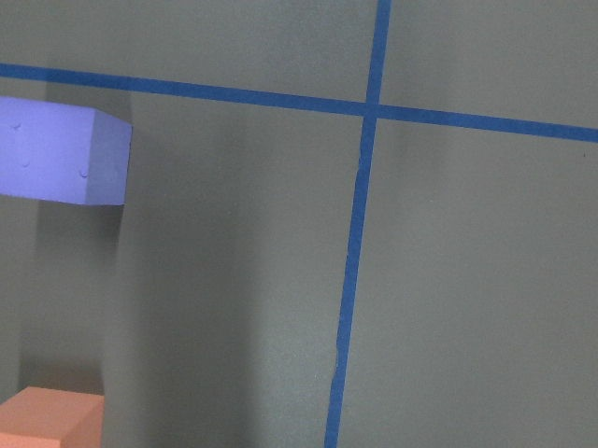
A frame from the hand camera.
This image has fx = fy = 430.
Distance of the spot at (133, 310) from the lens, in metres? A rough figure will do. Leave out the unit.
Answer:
0.33
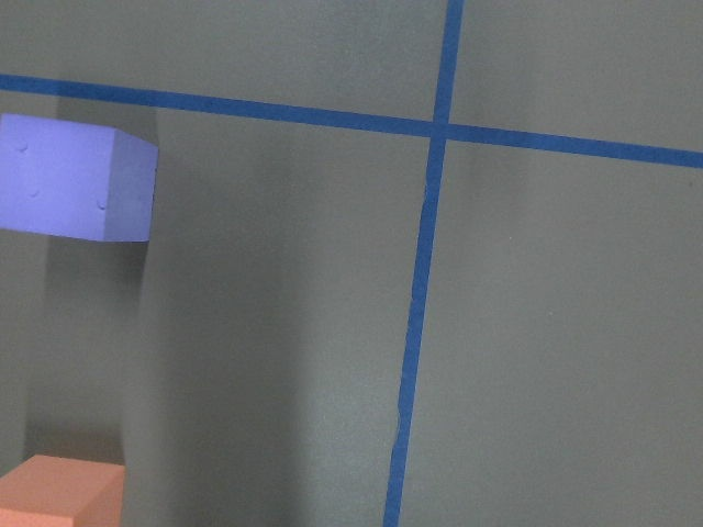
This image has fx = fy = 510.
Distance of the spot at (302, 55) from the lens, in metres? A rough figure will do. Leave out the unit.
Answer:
0.32
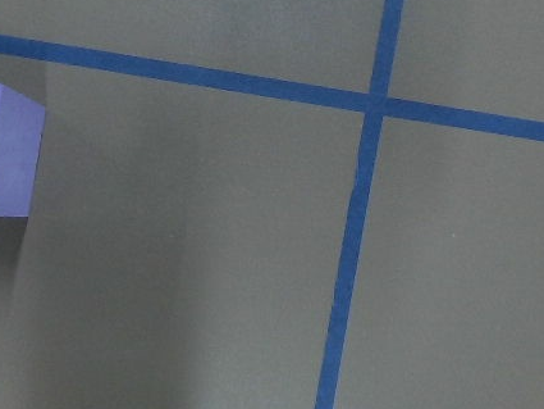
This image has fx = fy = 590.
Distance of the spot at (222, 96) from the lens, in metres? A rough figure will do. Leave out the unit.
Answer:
0.33
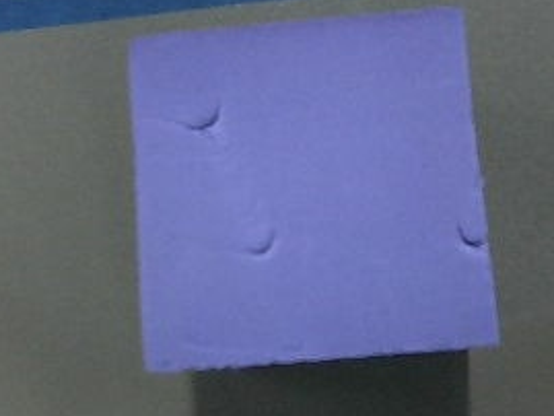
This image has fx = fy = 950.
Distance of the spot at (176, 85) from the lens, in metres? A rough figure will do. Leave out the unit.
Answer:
0.17
